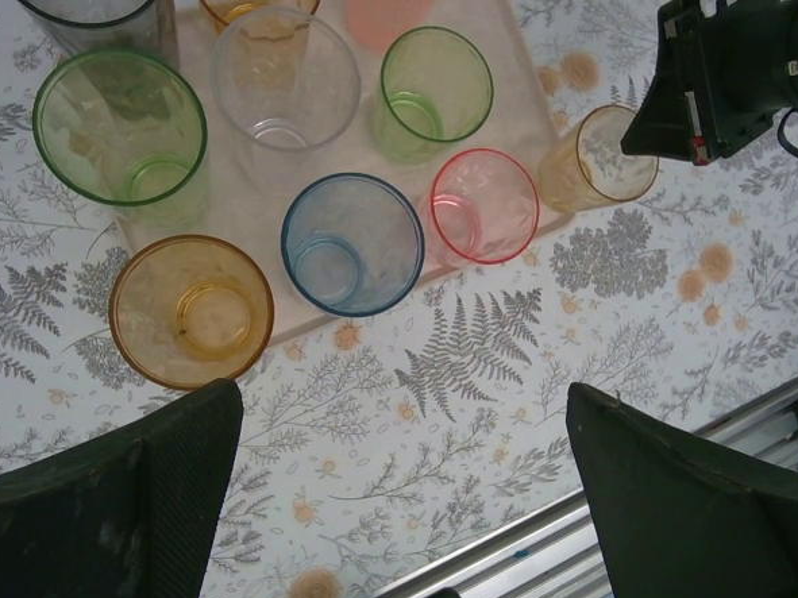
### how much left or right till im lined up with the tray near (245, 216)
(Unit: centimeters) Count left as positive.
+12.6

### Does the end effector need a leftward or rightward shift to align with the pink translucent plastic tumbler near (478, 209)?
right

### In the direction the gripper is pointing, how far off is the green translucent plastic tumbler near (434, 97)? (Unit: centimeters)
35.7

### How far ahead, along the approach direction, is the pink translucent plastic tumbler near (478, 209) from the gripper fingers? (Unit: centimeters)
29.0

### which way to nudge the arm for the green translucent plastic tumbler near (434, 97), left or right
right

